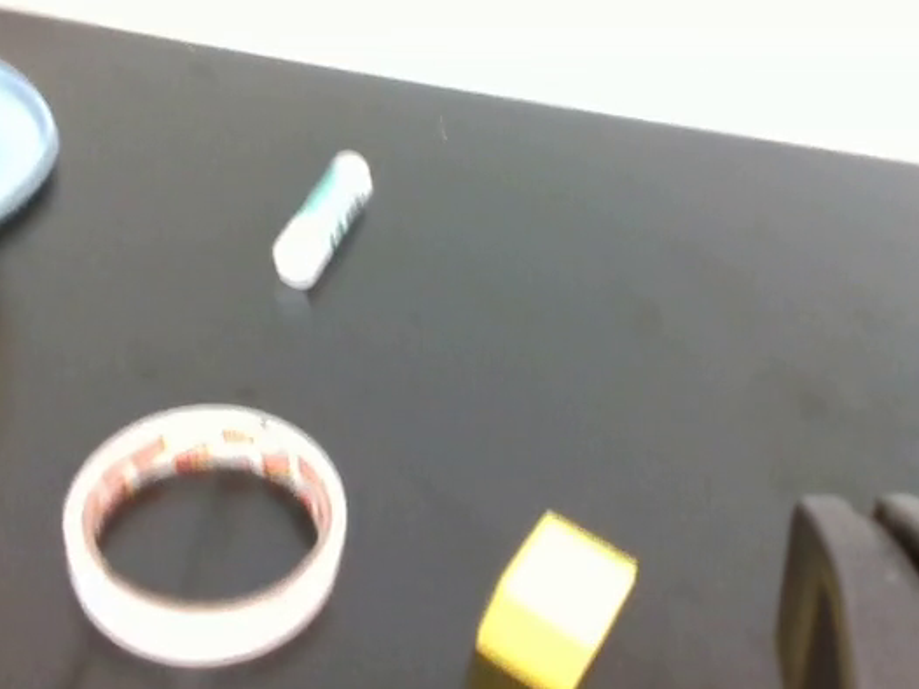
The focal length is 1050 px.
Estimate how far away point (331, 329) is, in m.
0.478
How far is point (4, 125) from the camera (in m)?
0.546
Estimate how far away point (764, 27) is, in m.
0.636
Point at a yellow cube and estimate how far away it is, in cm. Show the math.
Location: (556, 604)
Opposite edges: (500, 577), (607, 637)
Apparent size = sqrt((607 - 500)^2 + (637 - 577)^2) = 123 px
Physical size: about 3.8 cm
Distance = focal length * physical size / apparent size = 1050 * 3.8 / 123 = 32.4 cm
